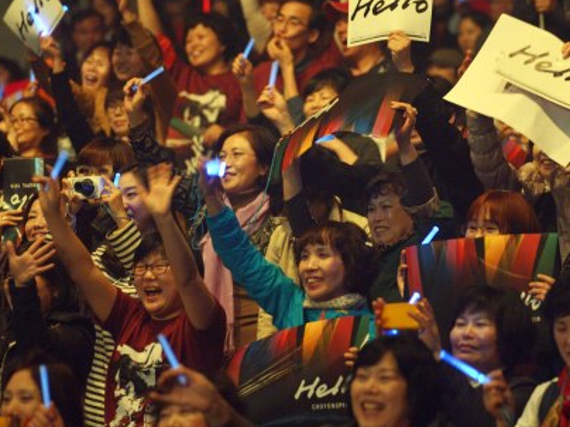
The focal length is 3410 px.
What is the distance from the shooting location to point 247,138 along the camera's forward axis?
1237 centimetres

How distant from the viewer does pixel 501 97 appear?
37.0ft

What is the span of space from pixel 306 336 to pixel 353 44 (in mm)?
2591

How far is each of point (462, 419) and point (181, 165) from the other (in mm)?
5182

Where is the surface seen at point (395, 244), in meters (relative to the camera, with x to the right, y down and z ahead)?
(0.37, 0.10, 11.37)

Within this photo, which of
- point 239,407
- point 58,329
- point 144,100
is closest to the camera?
point 239,407

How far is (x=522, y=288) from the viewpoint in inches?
403

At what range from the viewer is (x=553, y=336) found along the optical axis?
976cm

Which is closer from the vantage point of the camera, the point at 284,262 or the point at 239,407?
the point at 239,407

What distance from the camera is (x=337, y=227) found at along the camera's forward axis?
11.0m

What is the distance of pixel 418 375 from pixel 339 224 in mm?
1739

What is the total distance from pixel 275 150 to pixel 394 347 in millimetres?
2705

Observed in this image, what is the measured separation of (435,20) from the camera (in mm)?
17337

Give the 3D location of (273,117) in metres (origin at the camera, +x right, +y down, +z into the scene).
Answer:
(-0.05, -0.37, 13.02)

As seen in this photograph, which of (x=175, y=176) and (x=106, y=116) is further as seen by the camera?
(x=106, y=116)

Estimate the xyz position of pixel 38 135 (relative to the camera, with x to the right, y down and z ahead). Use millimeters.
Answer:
(-1091, -344, 15131)

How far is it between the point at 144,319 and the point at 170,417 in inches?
65.4

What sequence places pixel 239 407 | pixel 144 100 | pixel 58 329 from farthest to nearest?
pixel 144 100, pixel 58 329, pixel 239 407

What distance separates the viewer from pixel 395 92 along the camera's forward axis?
462 inches

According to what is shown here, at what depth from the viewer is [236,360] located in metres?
10.3

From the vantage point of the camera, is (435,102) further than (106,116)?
No

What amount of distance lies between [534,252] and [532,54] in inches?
48.4

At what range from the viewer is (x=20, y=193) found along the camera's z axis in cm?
1282
